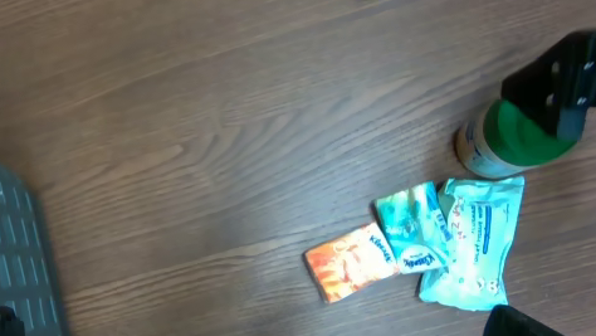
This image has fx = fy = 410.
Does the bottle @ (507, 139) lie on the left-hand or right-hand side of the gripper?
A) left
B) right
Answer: B) right
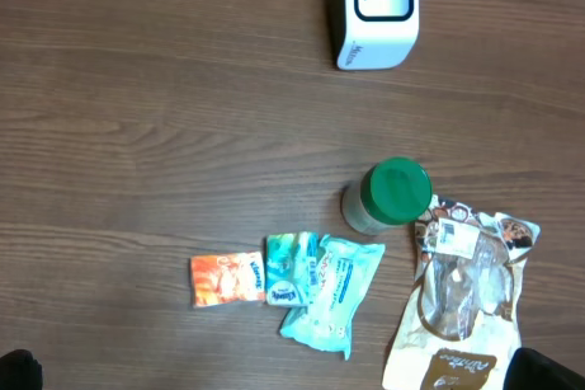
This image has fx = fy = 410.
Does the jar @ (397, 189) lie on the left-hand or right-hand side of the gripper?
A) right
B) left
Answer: A) right
